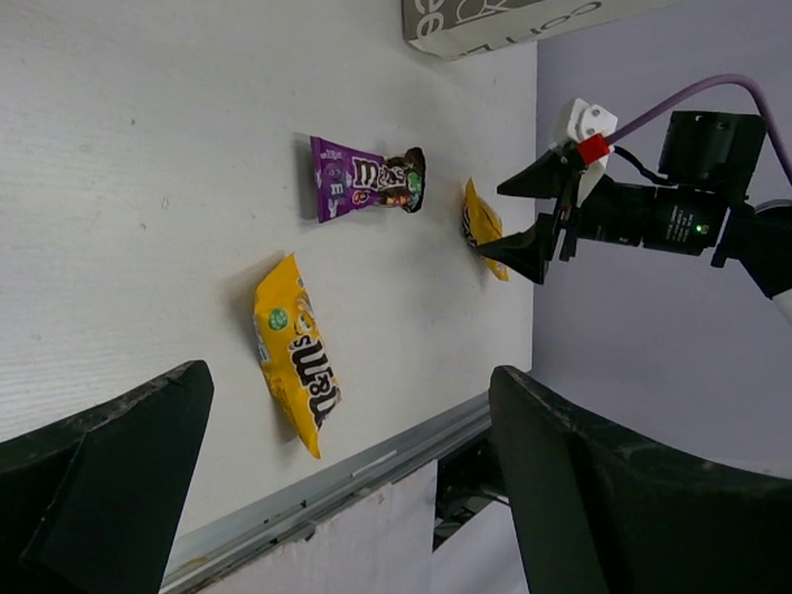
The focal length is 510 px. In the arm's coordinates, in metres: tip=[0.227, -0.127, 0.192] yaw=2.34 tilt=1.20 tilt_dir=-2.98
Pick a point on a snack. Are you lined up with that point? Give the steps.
Snack: pixel (354, 181)
Spot straight below the gripper: (61, 346)
Offset right in the image ~ 0.195 m
Offset up in the image ~ 0.116 m
Image right, in the arm's axes = (cos(yaw), sin(yaw)) = (cos(2.34), sin(2.34)) = (-0.696, 0.718)
Image up, in the arm's axes = (-sin(yaw), cos(yaw)) = (-0.718, -0.696)
Move = offset right * image right + offset up * image up = 0.195 * (-0.696, 0.718) + 0.116 * (-0.718, -0.696) = (-0.219, 0.059) m
New position = tip + move = (0.227, -0.127) + (-0.219, 0.059) = (0.008, -0.068) m
Length of the move = sqrt((-0.219)**2 + 0.059**2) = 0.227 m
Lined up (within 0.02 m)? 0.227 >= 0.02, so no
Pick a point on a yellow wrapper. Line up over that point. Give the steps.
Yellow wrapper: pixel (299, 376)
Spot straight below the gripper: (61, 346)
Offset right in the image ~ 0.153 m
Offset up in the image ~ -0.029 m
Image right, in the arm's axes = (cos(yaw), sin(yaw)) = (cos(2.34), sin(2.34)) = (-0.696, 0.718)
Image up, in the arm's axes = (-sin(yaw), cos(yaw)) = (-0.718, -0.696)
Move = offset right * image right + offset up * image up = 0.153 * (-0.696, 0.718) + (-0.029) * (-0.718, -0.696) = (-0.086, 0.130) m
New position = tip + move = (0.227, -0.127) + (-0.086, 0.130) = (0.141, 0.003) m
Length of the move = sqrt((-0.086)**2 + 0.130**2) = 0.156 m
Already lined up (within 0.02 m)? 0.156 >= 0.02, so no
